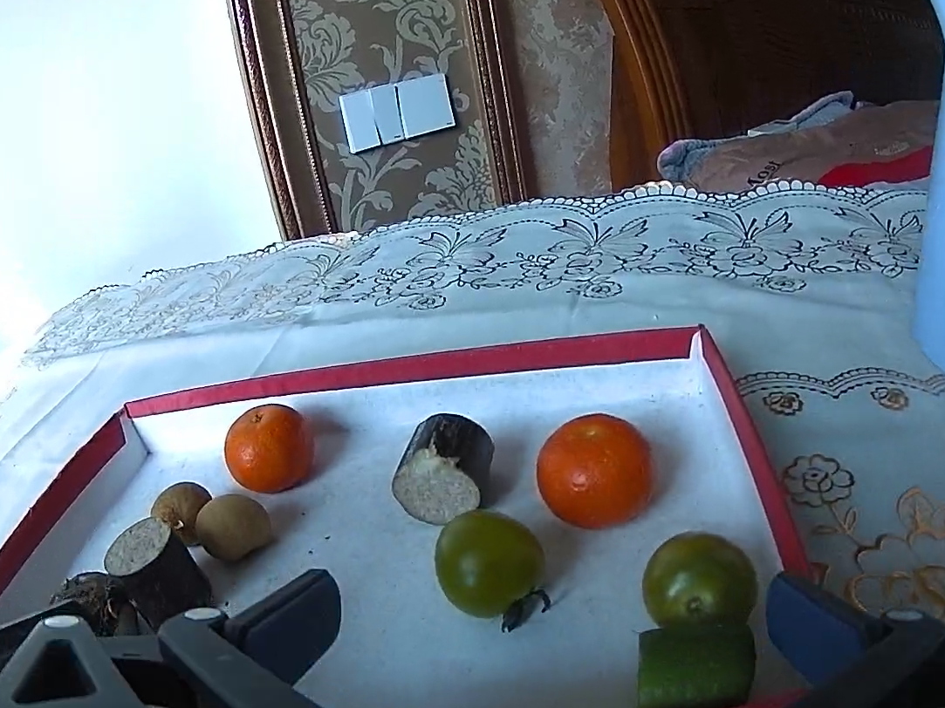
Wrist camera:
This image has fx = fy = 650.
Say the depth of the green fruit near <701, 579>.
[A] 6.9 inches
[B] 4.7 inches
A
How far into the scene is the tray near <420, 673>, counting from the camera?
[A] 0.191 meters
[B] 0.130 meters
A
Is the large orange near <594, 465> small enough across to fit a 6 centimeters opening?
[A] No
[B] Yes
B
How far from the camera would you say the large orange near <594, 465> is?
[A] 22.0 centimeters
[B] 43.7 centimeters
A
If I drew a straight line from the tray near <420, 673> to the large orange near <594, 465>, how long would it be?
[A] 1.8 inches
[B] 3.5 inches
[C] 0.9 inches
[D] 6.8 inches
B
